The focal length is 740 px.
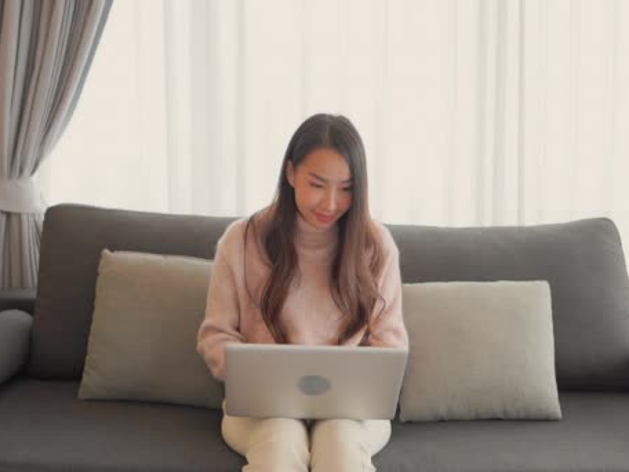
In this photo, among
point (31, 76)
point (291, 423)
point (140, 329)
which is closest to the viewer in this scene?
point (291, 423)

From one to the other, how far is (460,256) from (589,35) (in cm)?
113

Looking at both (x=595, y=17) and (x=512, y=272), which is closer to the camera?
(x=512, y=272)

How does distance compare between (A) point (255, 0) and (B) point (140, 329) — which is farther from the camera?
(A) point (255, 0)

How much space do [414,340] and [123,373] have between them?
31.5 inches

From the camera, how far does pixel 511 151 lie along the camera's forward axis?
280 centimetres

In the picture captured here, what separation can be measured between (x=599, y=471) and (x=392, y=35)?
67.9 inches

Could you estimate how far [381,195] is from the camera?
278 centimetres

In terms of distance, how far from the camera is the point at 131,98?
277 cm

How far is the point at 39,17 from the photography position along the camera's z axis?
2.57 metres

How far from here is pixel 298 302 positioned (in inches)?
74.1

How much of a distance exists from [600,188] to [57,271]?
6.47 feet

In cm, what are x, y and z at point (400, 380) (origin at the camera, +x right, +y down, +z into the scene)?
(17, 29, 149)

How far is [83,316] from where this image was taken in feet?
7.28

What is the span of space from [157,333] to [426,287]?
0.77 meters

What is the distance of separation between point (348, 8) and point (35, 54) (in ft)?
3.70

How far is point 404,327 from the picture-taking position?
78.6 inches

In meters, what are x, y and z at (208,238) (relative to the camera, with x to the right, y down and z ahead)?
(-0.33, 0.01, 2.28)

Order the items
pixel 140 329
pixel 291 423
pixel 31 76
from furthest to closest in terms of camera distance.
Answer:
pixel 31 76 > pixel 140 329 > pixel 291 423

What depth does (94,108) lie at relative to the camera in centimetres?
278

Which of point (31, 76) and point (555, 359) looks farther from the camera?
point (31, 76)

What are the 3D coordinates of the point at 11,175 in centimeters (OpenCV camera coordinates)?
(-106, -21, 259)

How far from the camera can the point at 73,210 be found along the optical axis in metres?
2.33
